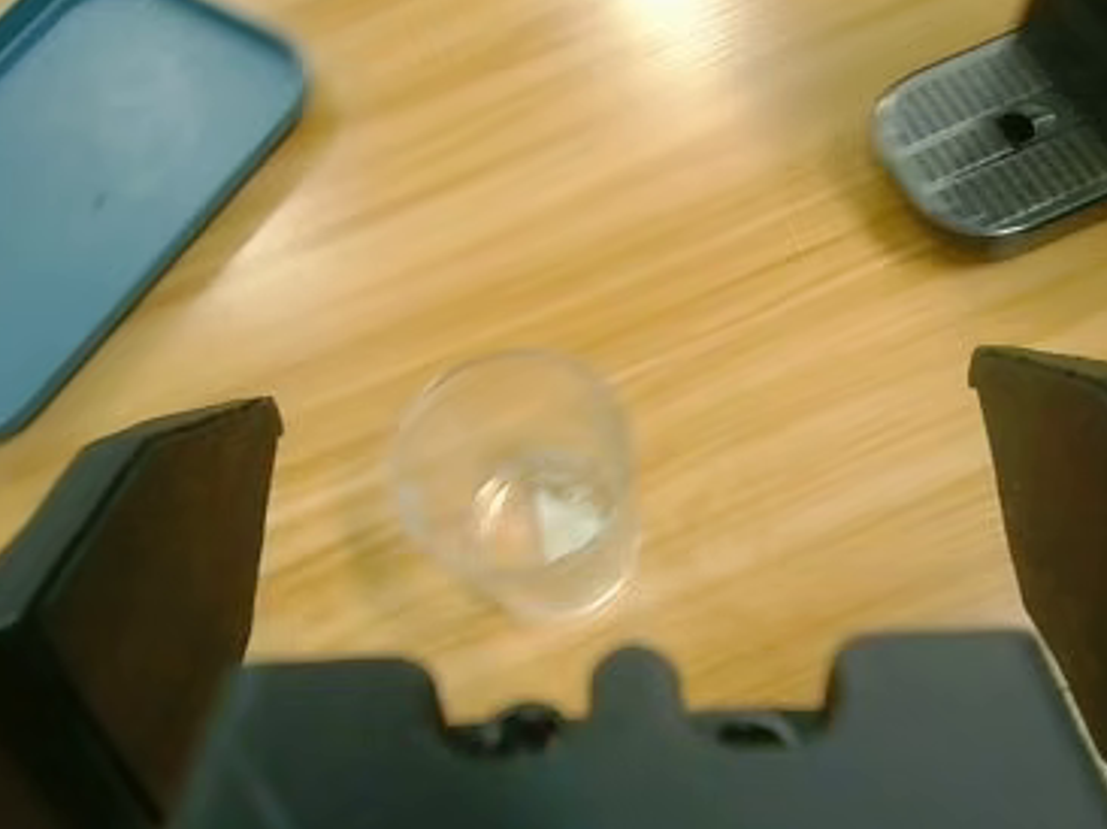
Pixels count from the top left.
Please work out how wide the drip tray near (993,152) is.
0.086 m
